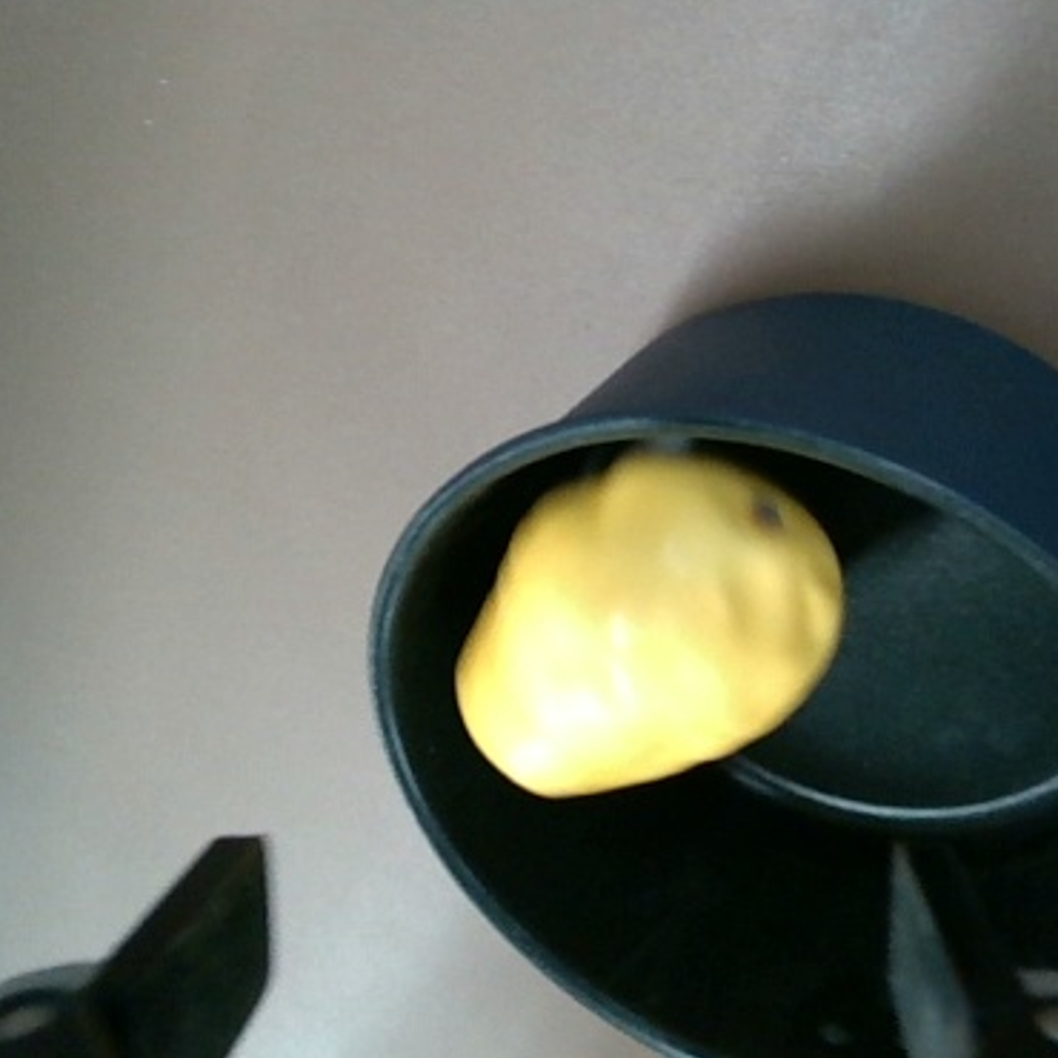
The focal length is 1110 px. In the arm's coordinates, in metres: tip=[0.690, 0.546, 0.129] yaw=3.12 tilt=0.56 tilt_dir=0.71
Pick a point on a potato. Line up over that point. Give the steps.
Potato: at (644, 619)
Spot straight below the gripper: (745, 634)
Gap right in the image: about -0.017 m
Gap up in the image: about 0.006 m
Image right, in the arm's axes = (cos(yaw), sin(yaw)) = (cos(3.12), sin(3.12)) = (-1.000, 0.022)
Image up, in the arm's axes = (-sin(yaw), cos(yaw)) = (-0.022, -1.000)
Move = gap right * image right + gap up * image up = -0.017 * (-1.000, 0.022) + 0.006 * (-0.022, -1.000) = (0.017, -0.006) m
Goal = tip + move = (0.690, 0.546) + (0.017, -0.006) = (0.707, 0.540) m
Distance to move = sqrt(0.017^2 + (-0.006)^2) = 0.018 m
Lined up before moving (within 0.02 m)? 0.018 < 0.02, so yes
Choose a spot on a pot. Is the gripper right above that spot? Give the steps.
Pot: at (1030, 496)
Spot straight below the gripper: (745, 634)
Gap right in the image: about 0.048 m
Gap up in the image: about 0.042 m
Image right, in the arm's axes = (cos(yaw), sin(yaw)) = (cos(3.12), sin(3.12)) = (-1.000, 0.022)
Image up, in the arm's axes = (-sin(yaw), cos(yaw)) = (-0.022, -1.000)
Move = gap right * image right + gap up * image up = 0.048 * (-1.000, 0.022) + 0.042 * (-0.022, -1.000) = (-0.049, -0.041) m
Goal = tip + move = (0.690, 0.546) + (-0.049, -0.041) = (0.641, 0.505) m
Distance to move = sqrt((-0.049)^2 + (-0.041)^2) = 0.064 m
Lined up (within 0.02 m)? 0.064 >= 0.02, so no
